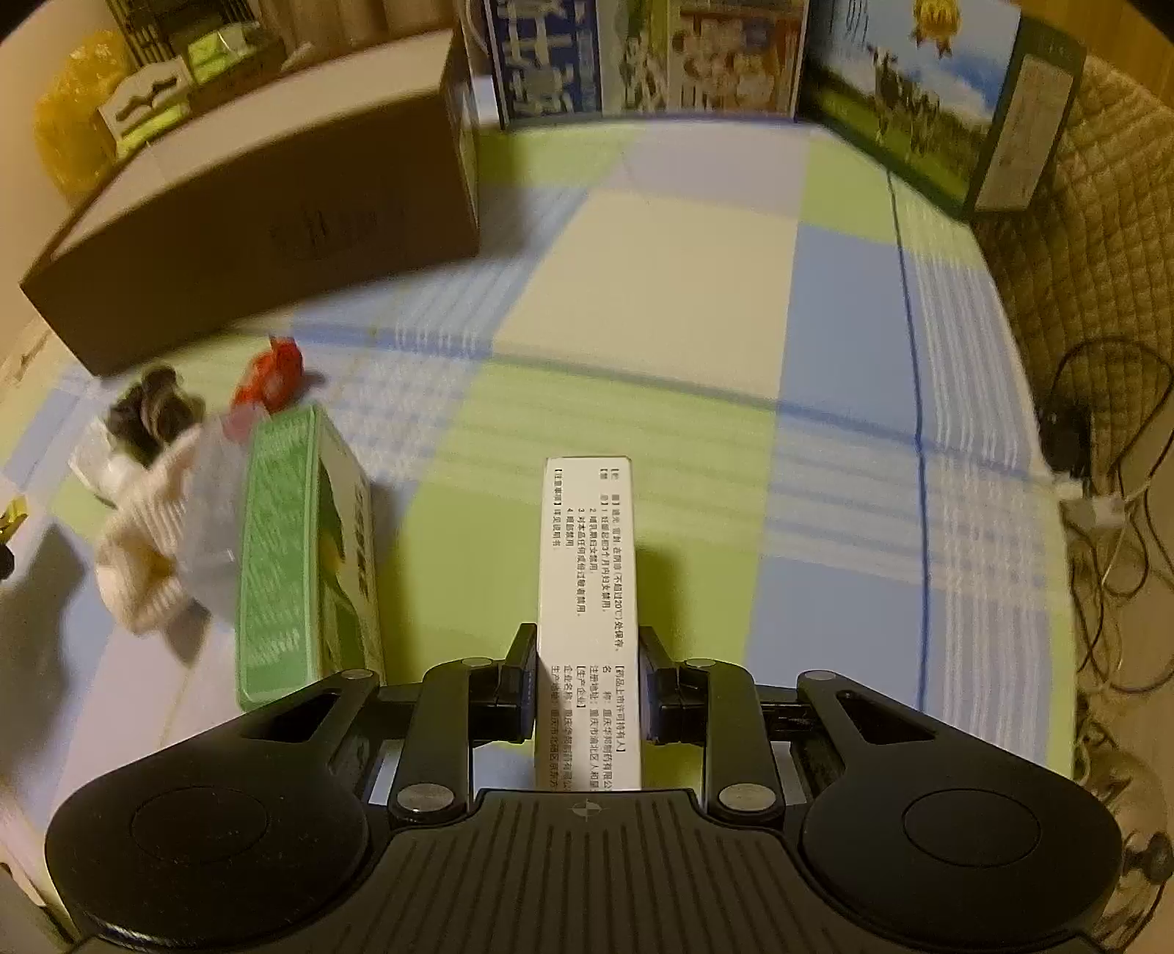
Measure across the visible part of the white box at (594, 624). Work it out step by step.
True size: about 2.3 cm
Endpoints: (538, 624), (636, 624)
Size in the image = 636 - 538 = 98 px
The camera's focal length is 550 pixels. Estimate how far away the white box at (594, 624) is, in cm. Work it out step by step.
Distance from the camera = focal length * true size / size in the image = 550 * 2.3 / 98 = 12.9 cm
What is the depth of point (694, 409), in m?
0.241
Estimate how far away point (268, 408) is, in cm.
25.0
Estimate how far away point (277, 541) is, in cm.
15.8
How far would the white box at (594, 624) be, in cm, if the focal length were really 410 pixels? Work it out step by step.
Distance from the camera = focal length * true size / size in the image = 410 * 2.3 / 98 = 9.6 cm
